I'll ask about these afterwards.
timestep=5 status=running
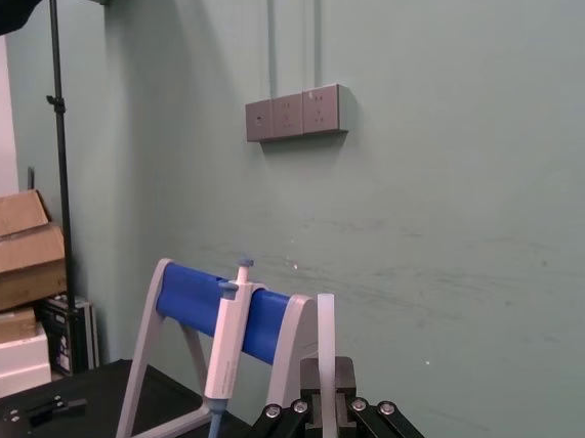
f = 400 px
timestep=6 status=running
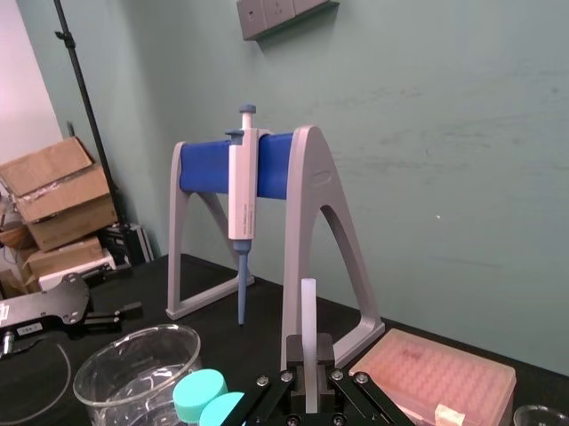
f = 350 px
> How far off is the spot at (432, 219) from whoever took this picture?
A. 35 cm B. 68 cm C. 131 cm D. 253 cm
B.
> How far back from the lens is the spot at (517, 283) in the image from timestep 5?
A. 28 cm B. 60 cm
B.
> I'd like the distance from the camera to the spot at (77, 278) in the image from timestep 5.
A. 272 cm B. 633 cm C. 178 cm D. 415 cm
C.
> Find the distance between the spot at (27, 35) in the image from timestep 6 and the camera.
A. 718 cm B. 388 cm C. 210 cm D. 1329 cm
C.
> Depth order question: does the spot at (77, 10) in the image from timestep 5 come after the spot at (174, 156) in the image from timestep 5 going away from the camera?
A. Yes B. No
A.
